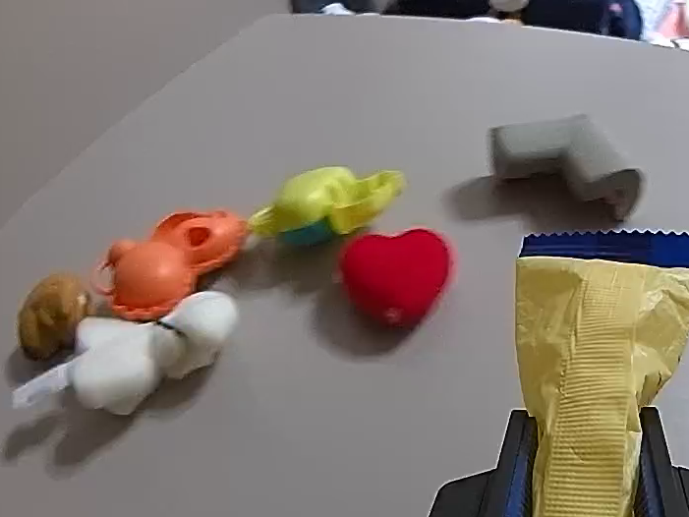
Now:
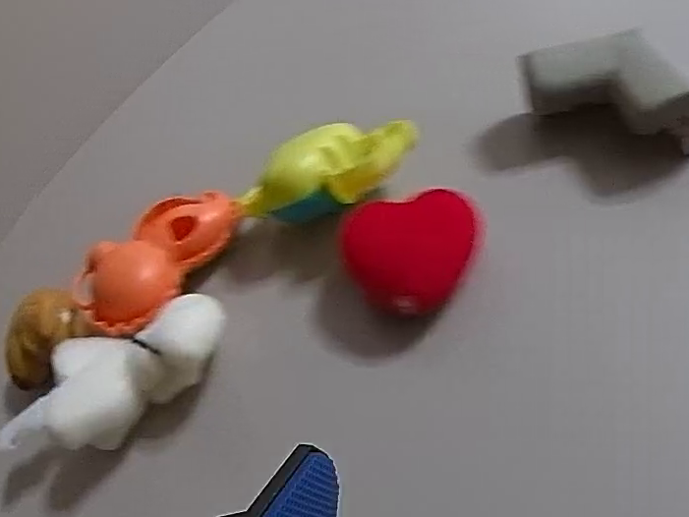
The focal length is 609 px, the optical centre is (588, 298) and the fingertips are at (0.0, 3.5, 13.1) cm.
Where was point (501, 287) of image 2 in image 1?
[464, 314]
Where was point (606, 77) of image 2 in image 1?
[559, 152]
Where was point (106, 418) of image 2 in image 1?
[127, 386]
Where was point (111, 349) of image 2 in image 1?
[135, 328]
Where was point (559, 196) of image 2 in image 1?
[514, 244]
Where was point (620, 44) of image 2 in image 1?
[572, 126]
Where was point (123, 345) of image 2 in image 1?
[146, 326]
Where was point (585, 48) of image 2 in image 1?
[543, 127]
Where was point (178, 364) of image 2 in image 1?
[198, 346]
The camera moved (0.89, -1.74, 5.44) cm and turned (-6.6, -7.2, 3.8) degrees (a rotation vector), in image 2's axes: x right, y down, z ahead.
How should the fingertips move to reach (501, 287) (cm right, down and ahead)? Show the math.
Same point in image 1: (464, 314)
Lens distortion: small
With the camera's turn undone = (464, 314) rotated by (6.6, 7.2, -3.8) degrees = (541, 250)
Disparity in x = 541 - 501 = 40 px
Pixels from centre = 541 - 588 = -47 px
Depth = (focal length · move right - pixels from centre · move ahead) / disparity = (609 · 0.89 - (-47) · 5.44) / 40 = (542.01 - (-255.68)) / 40 = 797.69 / 40 = 19.9 cm
Right of the camera = (x - centre x) · depth / focal length = (501 - 588) · 19.9 / 609 = -2.8 cm
Down from the camera = (y - centre y) · depth / focal length = (287 - 298) · 19.9 / 609 = -0.4 cm
From the fingertips = (right, down, depth) - fingertips = (-2.8, -0.4, 19.9) - (0.0, 3.5, 13.1) = (-2.8, -3.9, 6.8) cm
If I closed now, would that point be between the fingertips? no
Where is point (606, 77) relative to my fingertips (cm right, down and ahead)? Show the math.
Same point in image 1: (559, 152)
Lens distortion: too large to triangulate
Estimated depth ≈ 22.6 cm
Right of the camera ≈ 0.7 cm
Down from the camera ≈ -8.6 cm
From the fingertips = (right, down, depth) - fingertips = (0.7, -8.6, 22.6) - (0.0, 3.5, 13.1) = (0.7, -12.1, 9.5) cm
If I closed now, would that point be between the fingertips? no
